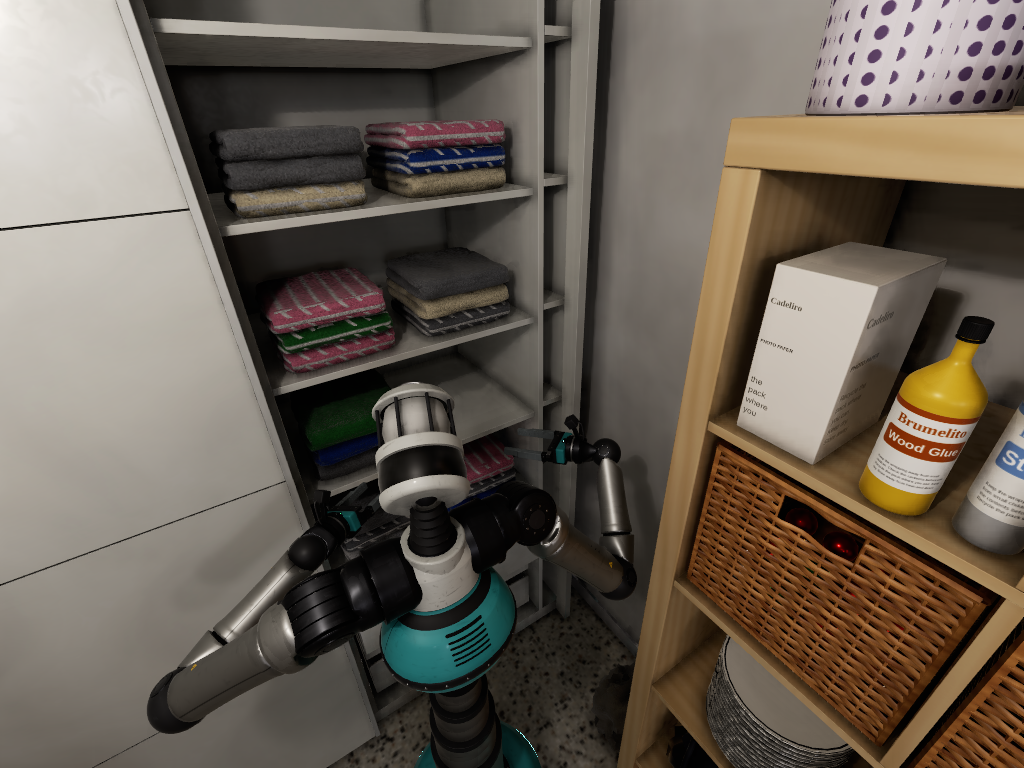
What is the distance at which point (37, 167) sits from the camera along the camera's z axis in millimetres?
646

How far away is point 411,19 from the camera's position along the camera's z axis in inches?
52.51

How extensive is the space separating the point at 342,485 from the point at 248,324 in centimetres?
48.8

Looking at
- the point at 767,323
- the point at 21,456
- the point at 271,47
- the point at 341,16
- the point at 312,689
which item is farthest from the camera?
the point at 312,689

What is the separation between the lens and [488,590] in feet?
2.611

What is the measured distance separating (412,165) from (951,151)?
0.899 m

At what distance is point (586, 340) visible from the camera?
1535 millimetres

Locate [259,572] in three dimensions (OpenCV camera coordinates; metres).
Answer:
(-0.588, 0.439, 1.097)

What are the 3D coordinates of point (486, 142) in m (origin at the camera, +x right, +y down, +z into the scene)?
(-0.059, -0.557, 1.087)

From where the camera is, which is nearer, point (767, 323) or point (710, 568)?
point (767, 323)

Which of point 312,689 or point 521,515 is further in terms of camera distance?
point 312,689

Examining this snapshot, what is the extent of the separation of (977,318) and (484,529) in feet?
2.159

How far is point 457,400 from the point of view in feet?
5.128

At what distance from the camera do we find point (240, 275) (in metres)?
1.363

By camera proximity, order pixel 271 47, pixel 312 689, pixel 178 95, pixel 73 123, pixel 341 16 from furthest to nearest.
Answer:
pixel 312 689 > pixel 341 16 > pixel 178 95 > pixel 271 47 > pixel 73 123

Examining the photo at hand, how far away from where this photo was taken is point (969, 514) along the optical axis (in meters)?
0.482

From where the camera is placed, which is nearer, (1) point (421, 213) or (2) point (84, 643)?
(2) point (84, 643)

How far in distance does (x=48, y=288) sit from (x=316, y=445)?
0.586m

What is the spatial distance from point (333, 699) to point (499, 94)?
1757 millimetres

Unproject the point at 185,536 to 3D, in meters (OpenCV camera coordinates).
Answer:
(-0.670, 0.313, 0.967)

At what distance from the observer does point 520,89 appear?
1094mm

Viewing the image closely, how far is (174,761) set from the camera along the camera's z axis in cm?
118.7

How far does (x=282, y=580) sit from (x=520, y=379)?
87.1cm
